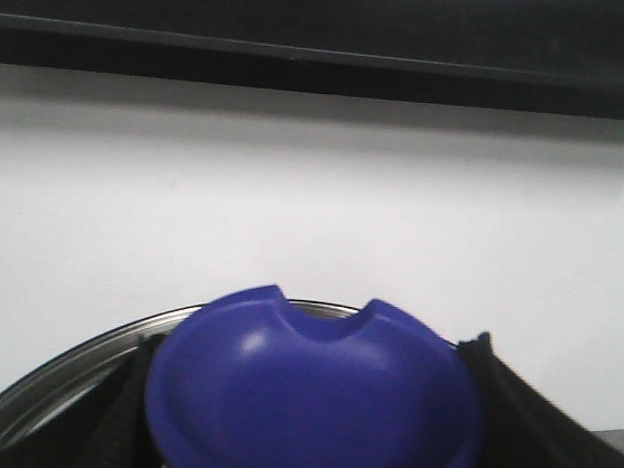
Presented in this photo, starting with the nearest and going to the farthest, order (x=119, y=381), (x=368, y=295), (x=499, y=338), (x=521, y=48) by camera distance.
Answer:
(x=119, y=381)
(x=521, y=48)
(x=368, y=295)
(x=499, y=338)

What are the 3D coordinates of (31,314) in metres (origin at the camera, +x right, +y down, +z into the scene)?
(-0.185, 0.053, 0.373)

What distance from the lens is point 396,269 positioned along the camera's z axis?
0.422 m

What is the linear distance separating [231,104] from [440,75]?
0.130 metres

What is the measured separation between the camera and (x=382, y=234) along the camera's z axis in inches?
16.07

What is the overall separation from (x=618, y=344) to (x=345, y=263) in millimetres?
273

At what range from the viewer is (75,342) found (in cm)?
38.7

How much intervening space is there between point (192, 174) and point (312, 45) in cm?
12.4

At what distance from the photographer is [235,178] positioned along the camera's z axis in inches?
14.45

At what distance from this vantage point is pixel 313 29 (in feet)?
0.937

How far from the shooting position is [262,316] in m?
0.114

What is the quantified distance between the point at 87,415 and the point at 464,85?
0.915 ft

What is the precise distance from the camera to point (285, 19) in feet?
0.929

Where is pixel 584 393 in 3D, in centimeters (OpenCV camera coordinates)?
(24.9, 14.6, 51.1)

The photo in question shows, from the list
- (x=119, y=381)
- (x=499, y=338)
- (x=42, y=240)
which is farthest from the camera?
(x=499, y=338)

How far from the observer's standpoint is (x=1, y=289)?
36.2 cm

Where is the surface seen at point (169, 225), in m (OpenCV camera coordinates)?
(-0.095, -0.006, 0.370)

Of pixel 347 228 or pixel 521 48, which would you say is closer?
pixel 521 48

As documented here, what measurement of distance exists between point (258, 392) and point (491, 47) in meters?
0.274

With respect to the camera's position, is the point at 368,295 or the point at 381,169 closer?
the point at 381,169

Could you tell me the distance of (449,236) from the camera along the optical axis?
0.421 metres

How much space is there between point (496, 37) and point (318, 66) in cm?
11.3

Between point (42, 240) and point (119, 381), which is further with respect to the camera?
point (42, 240)
